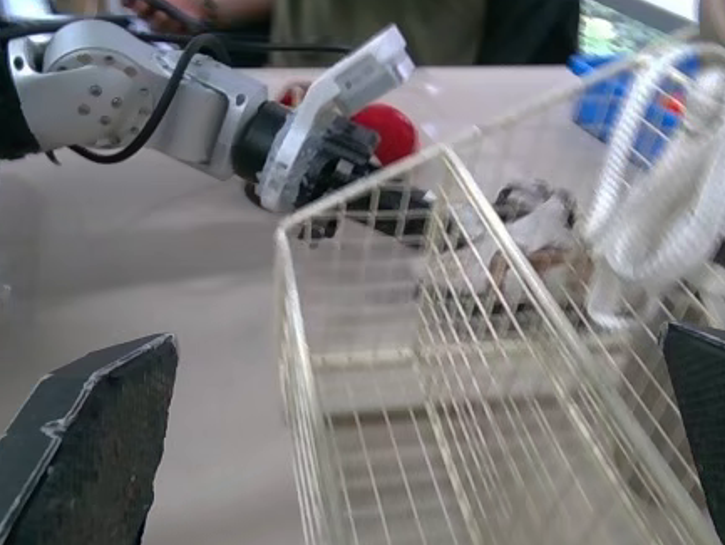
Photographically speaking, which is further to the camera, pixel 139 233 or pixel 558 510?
pixel 139 233

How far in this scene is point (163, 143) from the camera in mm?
389

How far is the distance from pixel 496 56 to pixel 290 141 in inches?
24.19

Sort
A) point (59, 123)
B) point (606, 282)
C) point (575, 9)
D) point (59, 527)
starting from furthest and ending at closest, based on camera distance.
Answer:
point (575, 9)
point (59, 123)
point (606, 282)
point (59, 527)

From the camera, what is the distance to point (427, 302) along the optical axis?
1.167 feet

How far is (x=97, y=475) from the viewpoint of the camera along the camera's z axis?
0.071m

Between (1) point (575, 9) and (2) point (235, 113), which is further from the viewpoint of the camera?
(1) point (575, 9)

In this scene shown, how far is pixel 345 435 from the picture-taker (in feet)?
0.996

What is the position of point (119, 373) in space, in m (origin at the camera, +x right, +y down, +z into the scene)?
(-0.030, 0.012, 0.080)

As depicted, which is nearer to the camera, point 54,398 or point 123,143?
point 54,398

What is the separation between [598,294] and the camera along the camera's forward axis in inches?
8.68

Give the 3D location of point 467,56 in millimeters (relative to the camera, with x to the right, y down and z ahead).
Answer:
(147, -301, 918)

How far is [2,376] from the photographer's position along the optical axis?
313mm

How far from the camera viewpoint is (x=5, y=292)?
1.174 ft

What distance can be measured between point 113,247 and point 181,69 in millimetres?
115

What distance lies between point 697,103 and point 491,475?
0.178 m

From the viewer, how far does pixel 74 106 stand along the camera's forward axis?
0.352 metres

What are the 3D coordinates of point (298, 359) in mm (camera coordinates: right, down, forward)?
(-21, 29, 218)

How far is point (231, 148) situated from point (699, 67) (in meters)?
0.262

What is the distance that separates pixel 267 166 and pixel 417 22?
0.608 meters

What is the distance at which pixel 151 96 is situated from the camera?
1.196 feet

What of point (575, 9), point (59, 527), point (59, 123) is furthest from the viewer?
point (575, 9)

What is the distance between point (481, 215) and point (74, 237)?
279 mm
